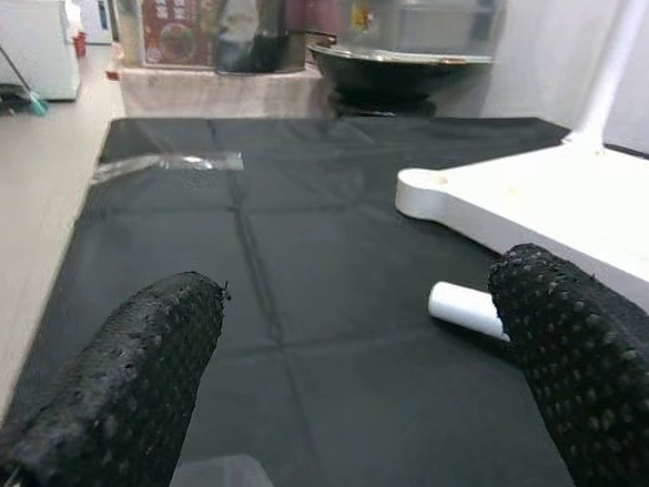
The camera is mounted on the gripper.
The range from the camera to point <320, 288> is 33.5 centimetres.
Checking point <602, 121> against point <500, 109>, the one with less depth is point <602, 121>.
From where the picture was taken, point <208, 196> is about 45.8 centimetres away.
